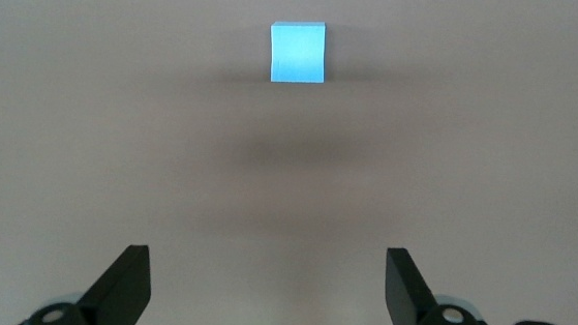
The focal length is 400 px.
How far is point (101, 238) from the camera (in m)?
0.572
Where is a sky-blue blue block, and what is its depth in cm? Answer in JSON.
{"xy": [297, 41], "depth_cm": 42.8}
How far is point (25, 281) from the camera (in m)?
0.600
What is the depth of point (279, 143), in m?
0.518
